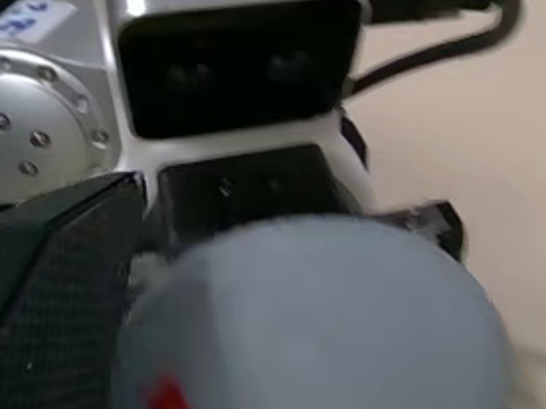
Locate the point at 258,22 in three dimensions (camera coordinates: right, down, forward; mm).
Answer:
(-2, -29, 123)

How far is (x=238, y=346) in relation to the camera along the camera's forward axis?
91 millimetres

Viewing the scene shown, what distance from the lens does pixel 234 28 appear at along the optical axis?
12.3cm

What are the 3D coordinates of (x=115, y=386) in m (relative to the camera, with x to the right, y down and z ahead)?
(-0.018, 0.020, 0.093)

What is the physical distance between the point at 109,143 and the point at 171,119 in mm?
87

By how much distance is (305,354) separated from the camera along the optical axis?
89 millimetres

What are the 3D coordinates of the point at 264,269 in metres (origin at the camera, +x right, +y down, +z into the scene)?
(-0.001, 0.008, 0.099)

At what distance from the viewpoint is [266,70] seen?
136mm

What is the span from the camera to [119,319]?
0.318ft

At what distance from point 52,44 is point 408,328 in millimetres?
164

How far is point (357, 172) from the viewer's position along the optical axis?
0.536 feet

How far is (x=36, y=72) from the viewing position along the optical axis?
0.719ft

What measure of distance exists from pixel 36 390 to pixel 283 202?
0.265 ft

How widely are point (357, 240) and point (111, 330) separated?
0.104 feet

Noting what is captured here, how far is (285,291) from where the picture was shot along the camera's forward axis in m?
0.096

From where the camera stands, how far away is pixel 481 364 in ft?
0.284
